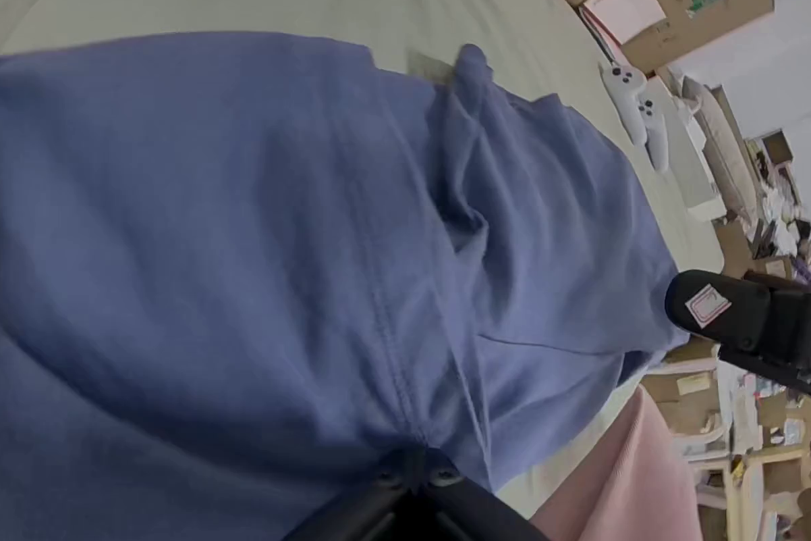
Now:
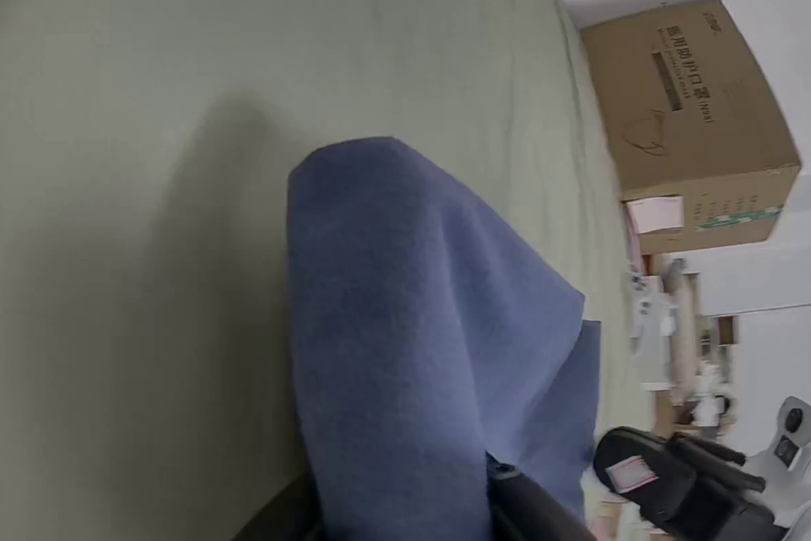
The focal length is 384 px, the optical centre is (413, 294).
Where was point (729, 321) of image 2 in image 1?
[779, 139]
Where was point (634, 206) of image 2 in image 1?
[593, 6]
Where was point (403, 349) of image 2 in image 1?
moved
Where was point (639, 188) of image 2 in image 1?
out of view
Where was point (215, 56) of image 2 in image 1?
out of view
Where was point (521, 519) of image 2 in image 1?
on the gripper
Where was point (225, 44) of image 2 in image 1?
out of view
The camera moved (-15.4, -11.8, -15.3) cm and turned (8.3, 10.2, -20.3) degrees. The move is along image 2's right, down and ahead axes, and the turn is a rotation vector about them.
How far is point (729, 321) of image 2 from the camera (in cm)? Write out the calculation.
In image 1: (779, 139)
Lens distortion: too large to triangulate
Estimated depth ~ 223.3 cm
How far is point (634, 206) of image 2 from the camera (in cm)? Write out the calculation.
In image 1: (593, 6)
Lens distortion: too large to triangulate
Estimated depth ~ 86.4 cm
